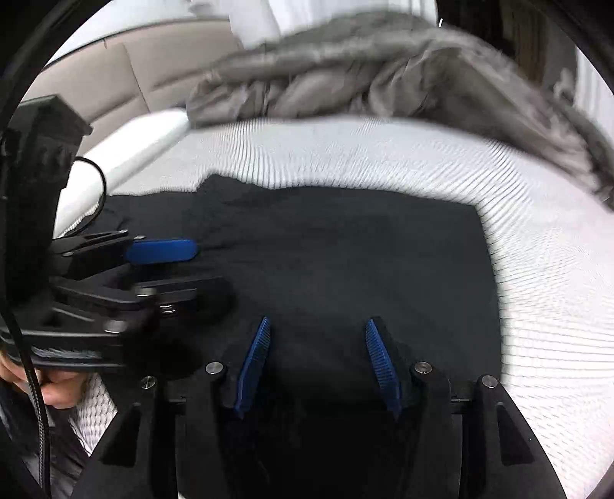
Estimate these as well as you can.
> From the camera, how far is the spot at (182, 390)? Roughly is fine. Tell me briefly.
About 0.06 metres from the camera.
> Which of these two is further from the camera: the pants at pixel (345, 248), the spot at (400, 65)? Tell me briefly.
I'd go with the spot at (400, 65).
> Which of these two is further from the camera: the spot at (388, 202), the spot at (385, 338)? Tell me briefly.
The farther one is the spot at (388, 202).
> The spot at (318, 223): less than 0.3 metres from camera?
yes
> Compute the depth of the spot at (352, 81) in camera coordinates. Roughly is fine. Tell me briefly.
I'd estimate 0.43 metres.
> What's the camera's distance to the spot at (232, 278)? Roughly is fine. Tell me briefly.
Approximately 0.16 metres.
> how far is it the spot at (232, 278) to the pants at pixel (345, 248)
Roughly is fine. Tell me briefly.
Around 0.08 metres.
